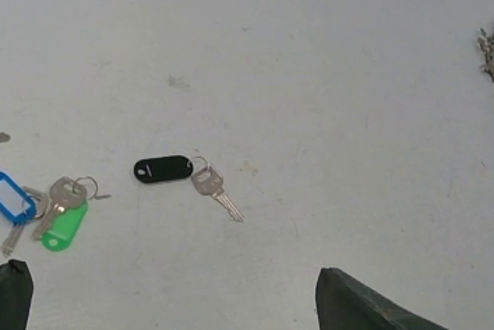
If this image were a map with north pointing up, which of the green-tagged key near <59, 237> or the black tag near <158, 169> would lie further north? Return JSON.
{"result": "the black tag"}
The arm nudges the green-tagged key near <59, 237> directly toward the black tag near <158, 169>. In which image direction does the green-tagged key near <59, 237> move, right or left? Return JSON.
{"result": "right"}
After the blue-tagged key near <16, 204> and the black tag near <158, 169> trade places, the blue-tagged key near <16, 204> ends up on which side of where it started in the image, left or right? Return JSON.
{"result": "right"}
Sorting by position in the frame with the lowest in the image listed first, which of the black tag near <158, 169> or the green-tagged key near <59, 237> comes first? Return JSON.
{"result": "the green-tagged key"}
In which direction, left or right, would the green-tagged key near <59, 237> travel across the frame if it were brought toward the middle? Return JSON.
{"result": "right"}
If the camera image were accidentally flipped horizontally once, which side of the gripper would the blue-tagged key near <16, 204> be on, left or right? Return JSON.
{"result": "right"}
